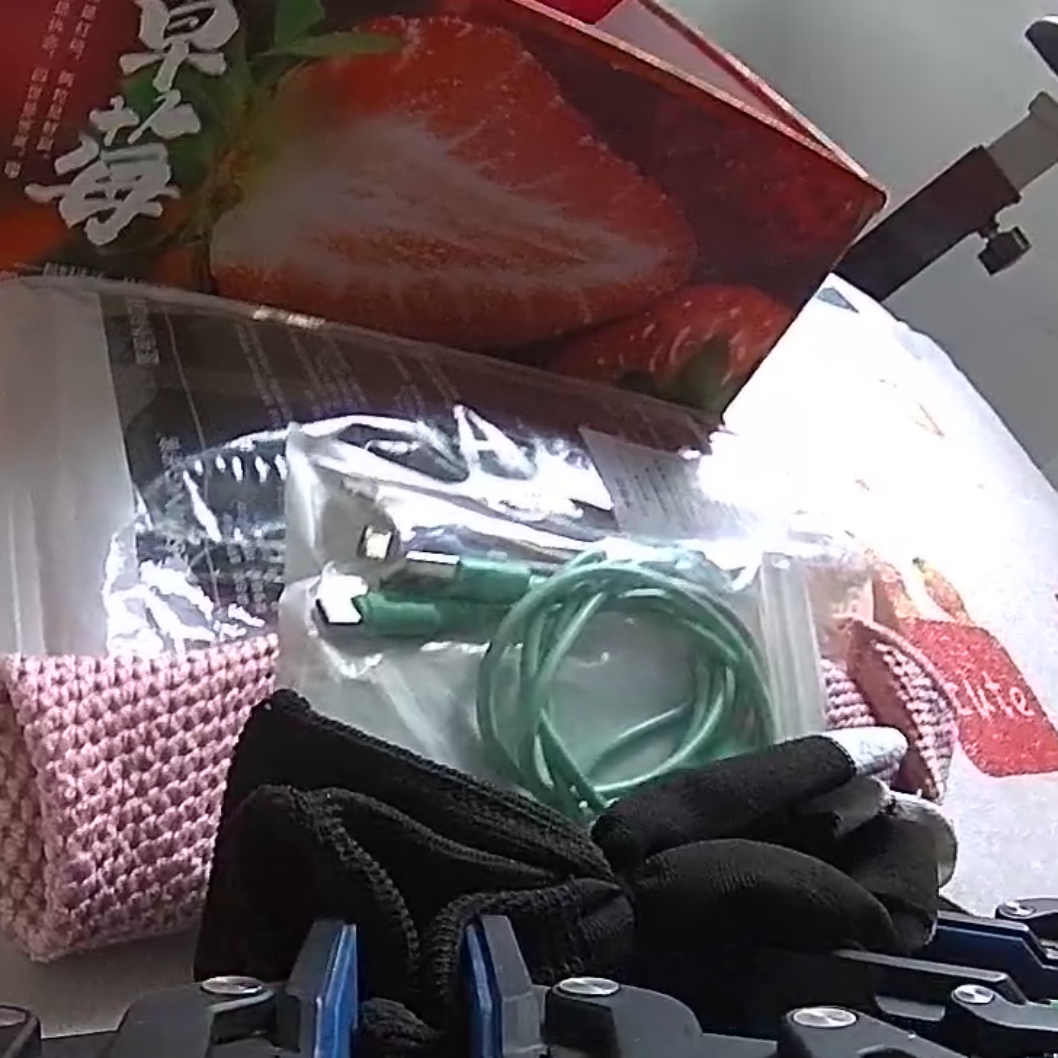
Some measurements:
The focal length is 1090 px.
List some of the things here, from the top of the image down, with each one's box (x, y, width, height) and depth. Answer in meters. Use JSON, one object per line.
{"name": "clear plastic bag", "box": [279, 427, 589, 391], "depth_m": 0.230}
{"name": "green coiled cable", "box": [475, 554, 298, 270], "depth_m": 0.251}

